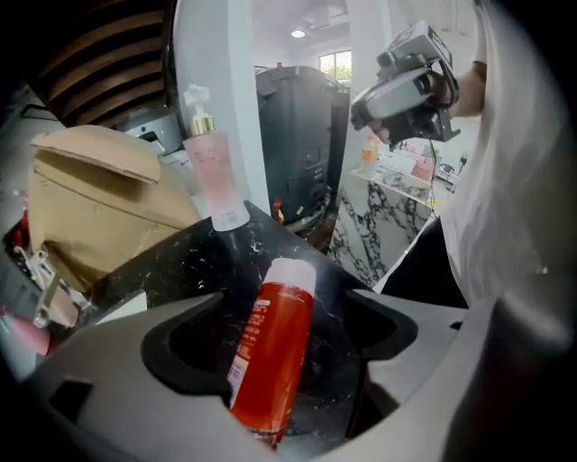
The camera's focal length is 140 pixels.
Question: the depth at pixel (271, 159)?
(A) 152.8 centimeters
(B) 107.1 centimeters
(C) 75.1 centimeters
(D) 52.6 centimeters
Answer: (C) 75.1 centimeters

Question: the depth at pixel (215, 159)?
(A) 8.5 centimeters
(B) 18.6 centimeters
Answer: (B) 18.6 centimeters

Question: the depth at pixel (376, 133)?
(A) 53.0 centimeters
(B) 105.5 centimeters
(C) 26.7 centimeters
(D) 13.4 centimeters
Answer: (D) 13.4 centimeters

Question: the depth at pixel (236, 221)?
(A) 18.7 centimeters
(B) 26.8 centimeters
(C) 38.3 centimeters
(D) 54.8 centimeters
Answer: (B) 26.8 centimeters

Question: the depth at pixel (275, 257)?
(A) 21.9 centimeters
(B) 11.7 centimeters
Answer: (A) 21.9 centimeters

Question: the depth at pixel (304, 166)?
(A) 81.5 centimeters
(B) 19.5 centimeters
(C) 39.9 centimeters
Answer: (A) 81.5 centimeters

